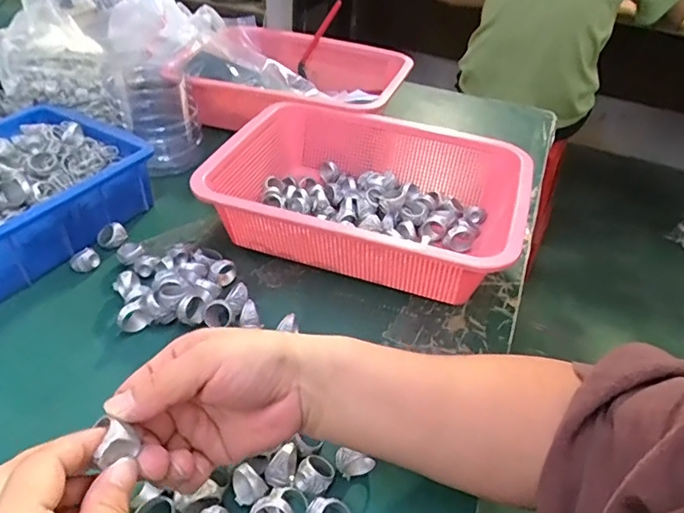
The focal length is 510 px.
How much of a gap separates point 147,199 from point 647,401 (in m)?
0.489

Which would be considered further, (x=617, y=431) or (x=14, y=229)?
(x=14, y=229)

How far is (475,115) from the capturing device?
80.8 cm

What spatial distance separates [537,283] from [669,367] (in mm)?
1445

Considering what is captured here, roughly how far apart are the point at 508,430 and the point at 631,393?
72 millimetres

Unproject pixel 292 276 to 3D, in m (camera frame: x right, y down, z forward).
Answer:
(-0.048, 0.019, 0.499)

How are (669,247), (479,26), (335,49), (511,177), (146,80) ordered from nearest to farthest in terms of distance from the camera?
(511,177) < (146,80) < (335,49) < (479,26) < (669,247)

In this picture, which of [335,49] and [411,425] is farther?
[335,49]

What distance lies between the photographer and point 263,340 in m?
0.280

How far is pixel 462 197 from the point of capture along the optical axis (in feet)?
1.920

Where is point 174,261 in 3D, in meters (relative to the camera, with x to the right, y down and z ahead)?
(-0.155, 0.005, 0.478)

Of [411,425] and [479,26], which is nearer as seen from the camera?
[411,425]

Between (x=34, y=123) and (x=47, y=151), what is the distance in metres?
0.070

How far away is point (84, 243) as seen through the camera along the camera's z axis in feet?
1.628

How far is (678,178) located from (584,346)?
3.005 feet

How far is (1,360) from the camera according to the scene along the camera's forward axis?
16.31 inches

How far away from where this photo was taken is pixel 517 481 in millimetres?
311

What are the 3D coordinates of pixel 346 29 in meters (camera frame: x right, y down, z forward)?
(0.017, -0.834, 1.886)

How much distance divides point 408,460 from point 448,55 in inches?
48.10

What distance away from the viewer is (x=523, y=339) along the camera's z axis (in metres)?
1.449

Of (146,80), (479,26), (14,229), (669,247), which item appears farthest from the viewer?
(669,247)

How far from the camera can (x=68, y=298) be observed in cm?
46.3

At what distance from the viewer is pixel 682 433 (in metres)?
0.224
